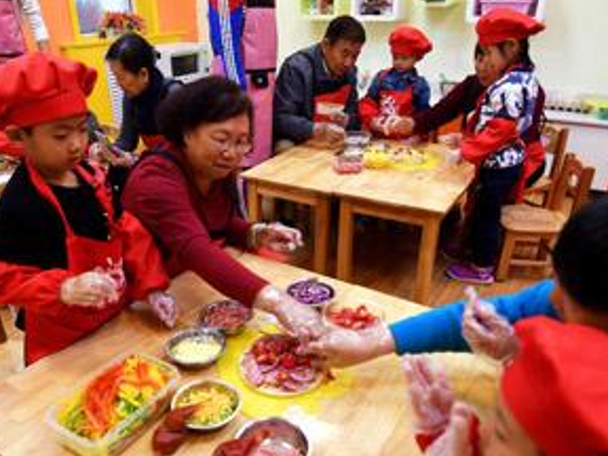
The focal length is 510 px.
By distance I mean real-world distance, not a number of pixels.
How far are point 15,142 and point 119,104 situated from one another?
453 centimetres

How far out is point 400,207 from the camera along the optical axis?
2.61 meters

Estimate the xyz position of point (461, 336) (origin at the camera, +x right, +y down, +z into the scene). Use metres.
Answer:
(0.39, 0.28, 1.31)

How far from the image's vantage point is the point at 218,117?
5.44 ft

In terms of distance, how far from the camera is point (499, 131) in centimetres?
304

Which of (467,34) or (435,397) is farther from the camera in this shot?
(467,34)

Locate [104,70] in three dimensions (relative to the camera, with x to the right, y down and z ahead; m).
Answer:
(-2.18, -1.66, 5.59)

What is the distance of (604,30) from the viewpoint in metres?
4.70

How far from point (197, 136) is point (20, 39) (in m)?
3.31

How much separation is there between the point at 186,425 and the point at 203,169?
954 mm

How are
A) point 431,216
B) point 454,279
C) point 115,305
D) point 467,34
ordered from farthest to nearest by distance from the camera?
point 467,34
point 454,279
point 431,216
point 115,305

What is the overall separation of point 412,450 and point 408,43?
10.4ft

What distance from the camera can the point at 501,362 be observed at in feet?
4.23

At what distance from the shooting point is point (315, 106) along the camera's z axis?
3853mm

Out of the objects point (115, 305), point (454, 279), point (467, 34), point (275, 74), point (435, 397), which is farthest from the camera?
point (467, 34)

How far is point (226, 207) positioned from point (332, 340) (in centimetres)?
94

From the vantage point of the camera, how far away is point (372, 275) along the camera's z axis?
3521 mm

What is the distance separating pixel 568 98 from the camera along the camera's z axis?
478 centimetres

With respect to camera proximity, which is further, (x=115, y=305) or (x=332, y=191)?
(x=332, y=191)

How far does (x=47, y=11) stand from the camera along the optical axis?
501cm

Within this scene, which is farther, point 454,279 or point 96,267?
point 454,279

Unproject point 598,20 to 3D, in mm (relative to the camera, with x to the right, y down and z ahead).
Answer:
(2426, -1693, 4688)

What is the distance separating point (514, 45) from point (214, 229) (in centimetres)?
214
